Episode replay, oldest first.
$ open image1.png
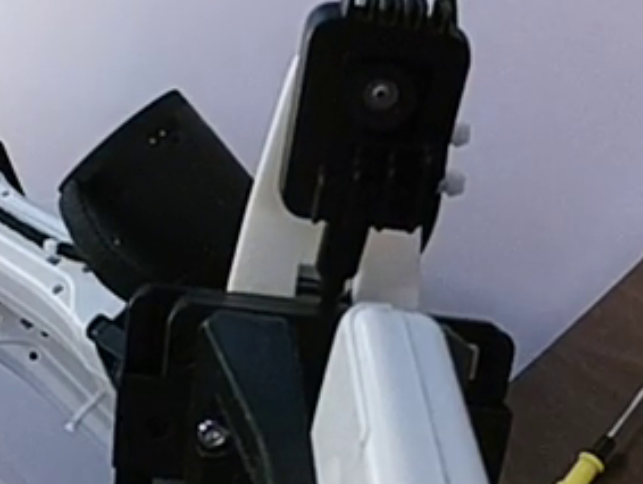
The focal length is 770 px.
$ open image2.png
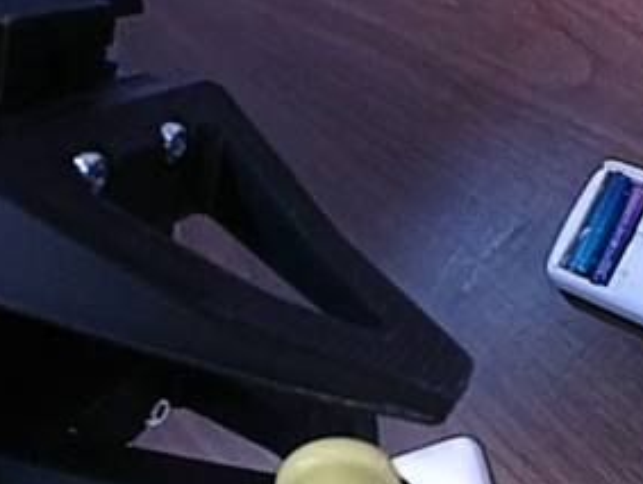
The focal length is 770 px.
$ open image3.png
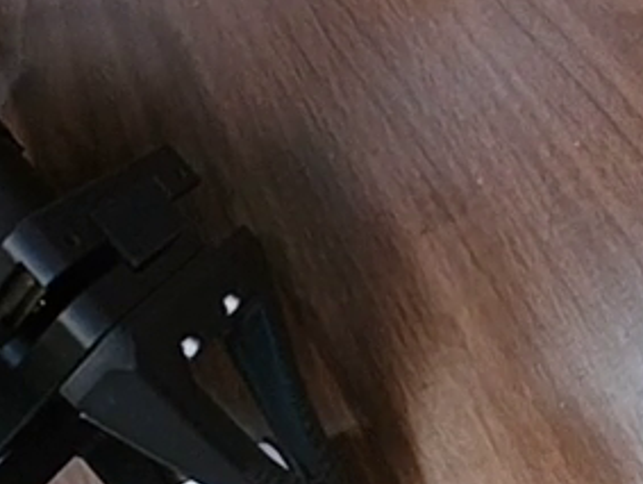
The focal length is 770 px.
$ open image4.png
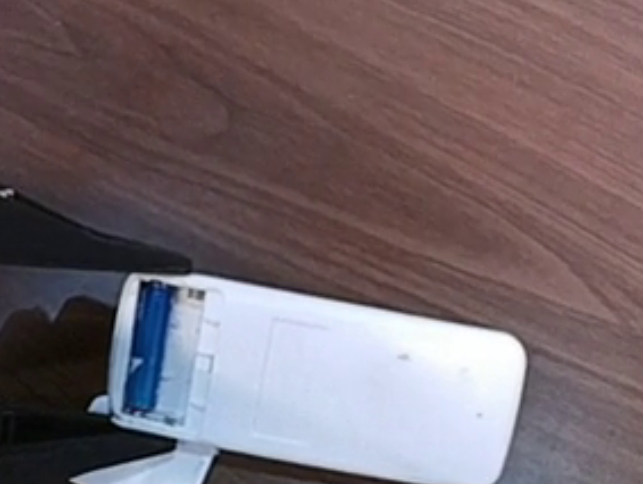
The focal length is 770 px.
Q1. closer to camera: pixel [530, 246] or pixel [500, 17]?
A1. pixel [530, 246]

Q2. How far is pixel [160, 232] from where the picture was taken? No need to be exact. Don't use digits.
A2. three hundred six millimetres

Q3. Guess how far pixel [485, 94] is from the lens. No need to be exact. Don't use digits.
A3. three hundred forty-two millimetres

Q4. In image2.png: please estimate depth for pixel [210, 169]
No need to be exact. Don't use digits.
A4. one hundred forty millimetres

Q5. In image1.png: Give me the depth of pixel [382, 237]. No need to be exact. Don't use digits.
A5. one hundred eighty-seven millimetres

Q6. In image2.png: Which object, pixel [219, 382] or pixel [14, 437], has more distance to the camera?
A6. pixel [219, 382]

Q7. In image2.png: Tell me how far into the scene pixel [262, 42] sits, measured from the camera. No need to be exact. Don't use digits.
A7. four hundred forty-one millimetres

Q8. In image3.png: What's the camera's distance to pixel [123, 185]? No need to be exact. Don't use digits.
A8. one hundred sixty-seven millimetres

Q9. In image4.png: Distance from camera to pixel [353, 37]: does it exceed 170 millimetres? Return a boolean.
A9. true

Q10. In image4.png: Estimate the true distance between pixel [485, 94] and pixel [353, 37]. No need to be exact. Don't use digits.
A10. sixty-eight millimetres

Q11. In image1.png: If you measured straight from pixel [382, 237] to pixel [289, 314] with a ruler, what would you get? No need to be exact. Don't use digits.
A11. thirty-one millimetres

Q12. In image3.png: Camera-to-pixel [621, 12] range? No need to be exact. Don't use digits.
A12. one hundred ninety-nine millimetres

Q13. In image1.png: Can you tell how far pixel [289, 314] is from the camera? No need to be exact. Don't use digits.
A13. one hundred seventy-four millimetres

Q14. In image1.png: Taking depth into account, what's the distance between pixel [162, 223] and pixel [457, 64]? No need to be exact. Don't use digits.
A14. one hundred twenty-seven millimetres

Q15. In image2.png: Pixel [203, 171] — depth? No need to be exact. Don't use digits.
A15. one hundred thirty-nine millimetres

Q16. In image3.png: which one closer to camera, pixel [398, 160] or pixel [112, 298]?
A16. pixel [112, 298]

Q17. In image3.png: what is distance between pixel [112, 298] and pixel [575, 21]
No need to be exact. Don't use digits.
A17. one hundred forty-five millimetres

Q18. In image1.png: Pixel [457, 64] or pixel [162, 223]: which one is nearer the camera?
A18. pixel [457, 64]

